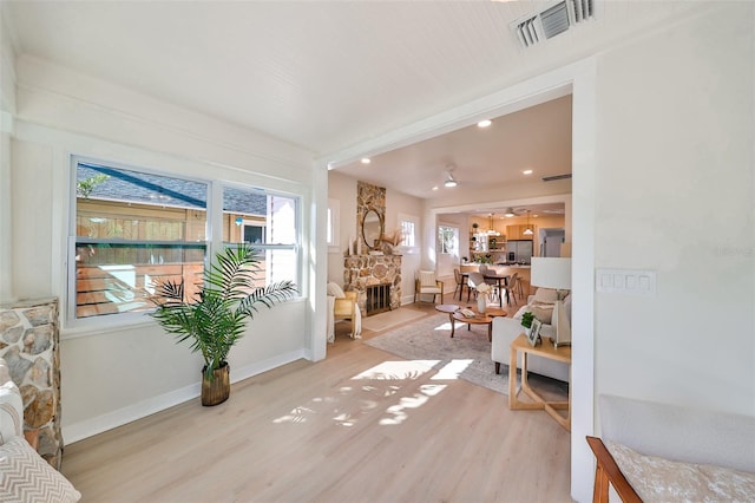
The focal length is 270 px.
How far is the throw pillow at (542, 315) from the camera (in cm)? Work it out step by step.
Endpoints: (529, 309), (553, 309)
Physical size ~ 26.0 cm
Size in pixels = 553 - 529 = 24 px
Depth = focal length * physical size / size in pixels = 270 * 26.0 / 24 = 292.5 cm
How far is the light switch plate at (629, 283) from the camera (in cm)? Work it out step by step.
Endpoints: (595, 280), (656, 282)
Physical size ~ 31.8 cm
Size in pixels = sqrt((656 - 595)**2 + (282 - 280)**2) = 61 px
Depth = focal length * physical size / size in pixels = 270 * 31.8 / 61 = 140.8 cm
